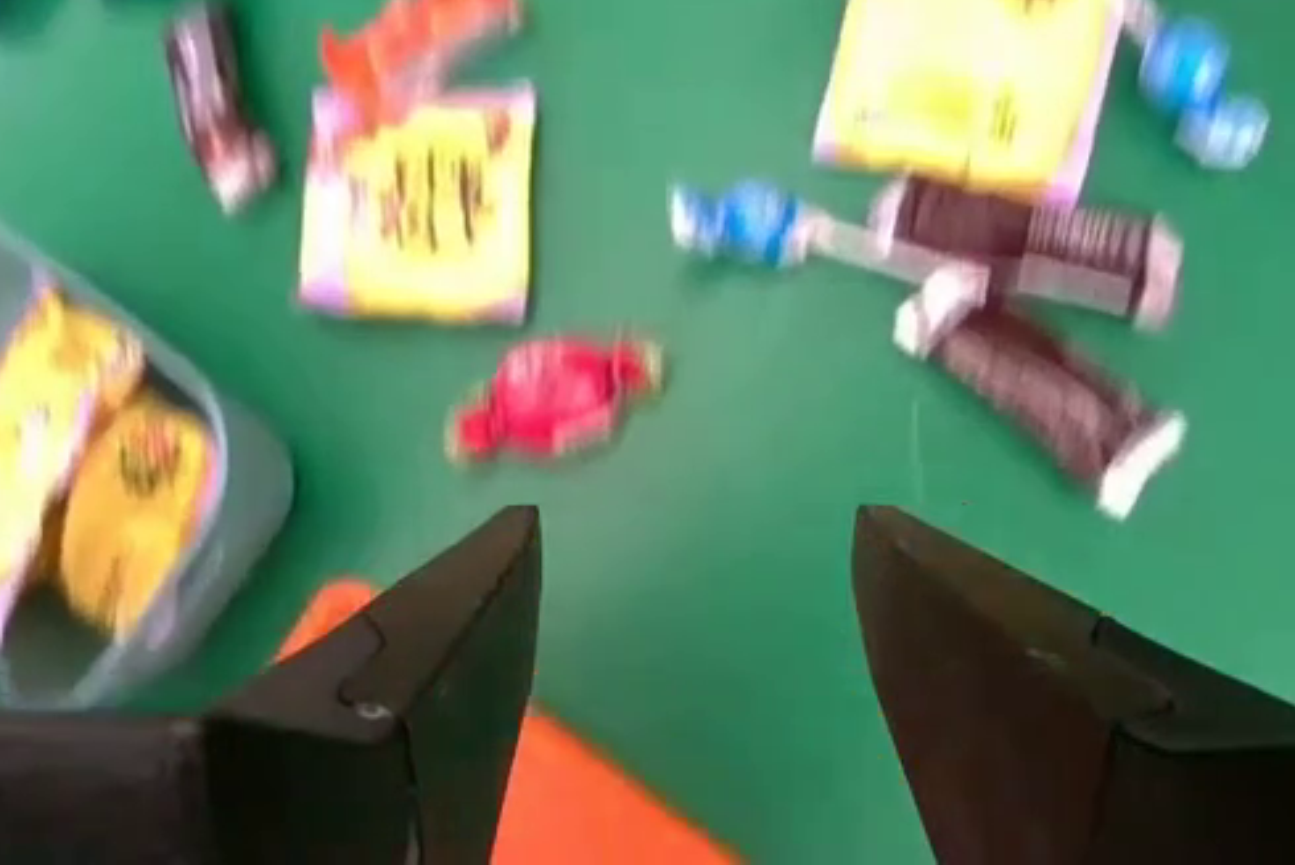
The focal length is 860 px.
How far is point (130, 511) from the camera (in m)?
0.261
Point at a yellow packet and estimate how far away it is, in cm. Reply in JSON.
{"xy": [984, 14], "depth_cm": 26.6}
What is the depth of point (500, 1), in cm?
28.7
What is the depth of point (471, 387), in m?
0.278
